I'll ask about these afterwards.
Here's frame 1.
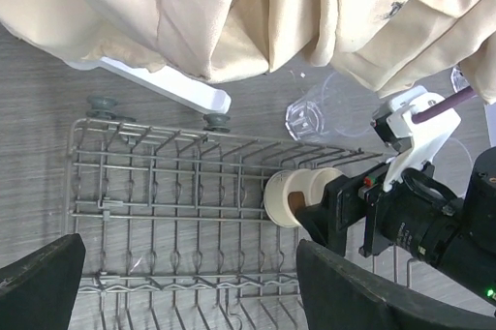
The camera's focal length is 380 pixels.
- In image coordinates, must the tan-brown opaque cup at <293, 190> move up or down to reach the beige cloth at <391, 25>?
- up
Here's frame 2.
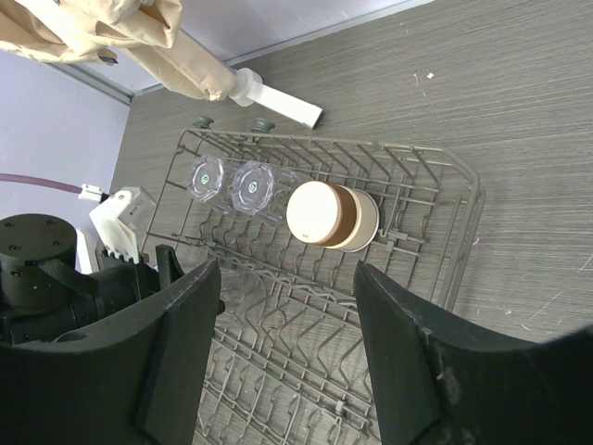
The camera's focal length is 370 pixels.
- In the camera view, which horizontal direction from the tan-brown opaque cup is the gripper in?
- left
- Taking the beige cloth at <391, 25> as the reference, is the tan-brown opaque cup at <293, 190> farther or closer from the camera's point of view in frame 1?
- farther
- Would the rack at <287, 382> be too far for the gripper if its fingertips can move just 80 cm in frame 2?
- no
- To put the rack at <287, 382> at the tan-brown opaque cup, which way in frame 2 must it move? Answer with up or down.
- up
